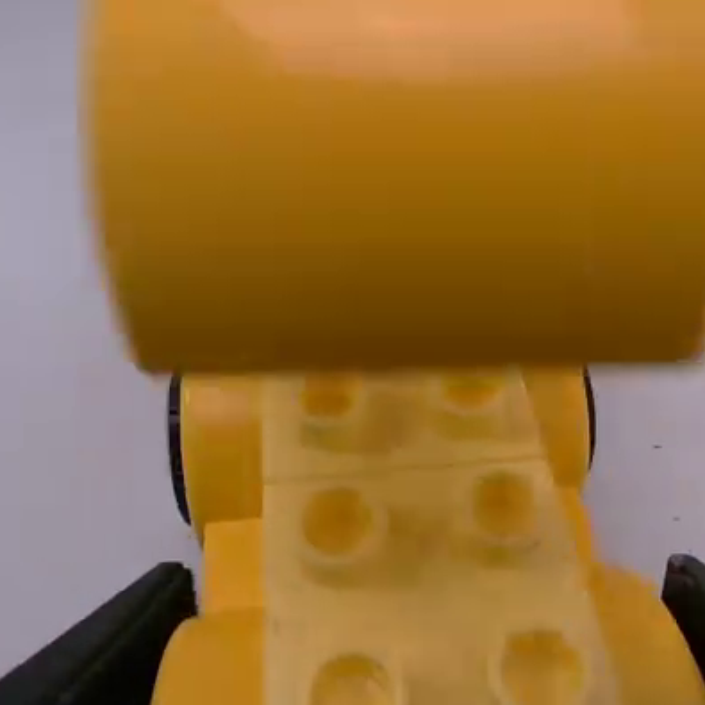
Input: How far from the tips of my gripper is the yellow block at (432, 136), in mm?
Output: 75 millimeters
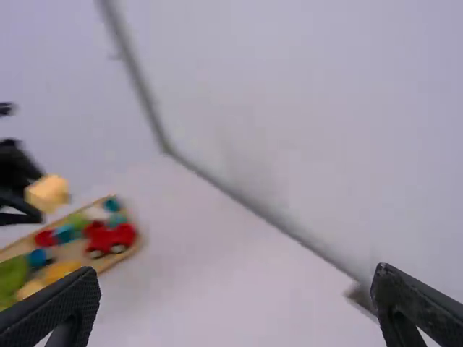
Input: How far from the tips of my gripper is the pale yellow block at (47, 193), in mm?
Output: 288 millimeters
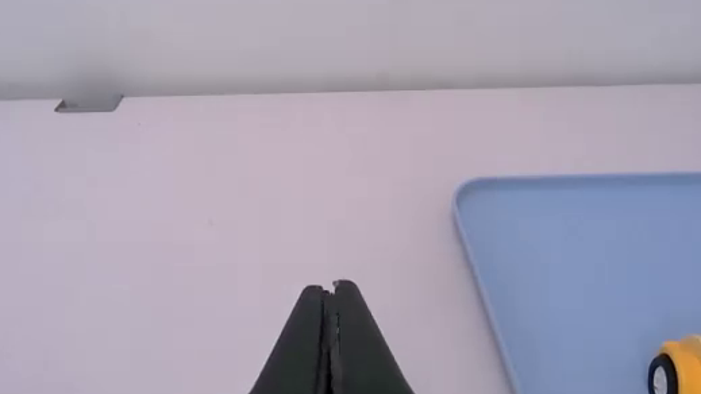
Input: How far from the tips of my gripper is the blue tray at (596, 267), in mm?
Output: 325 millimeters
